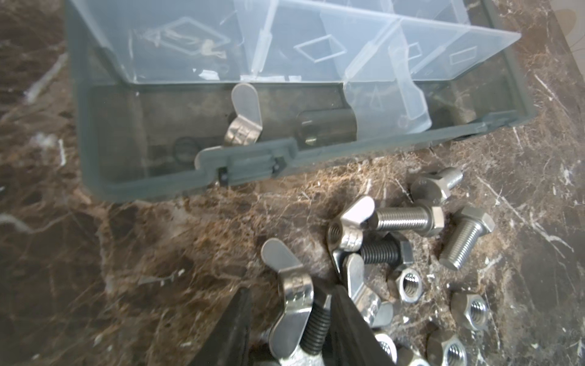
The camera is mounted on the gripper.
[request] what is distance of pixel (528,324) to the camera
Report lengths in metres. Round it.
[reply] Estimated at 0.19 metres.
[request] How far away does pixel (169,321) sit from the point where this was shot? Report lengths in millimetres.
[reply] Close to 102 millimetres.
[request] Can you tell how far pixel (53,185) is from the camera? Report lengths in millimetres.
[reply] 97 millimetres or so.
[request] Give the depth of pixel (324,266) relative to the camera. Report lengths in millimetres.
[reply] 136 millimetres or so.
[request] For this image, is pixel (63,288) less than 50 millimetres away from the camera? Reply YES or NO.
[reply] NO.
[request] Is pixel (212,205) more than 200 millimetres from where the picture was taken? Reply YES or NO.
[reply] NO.
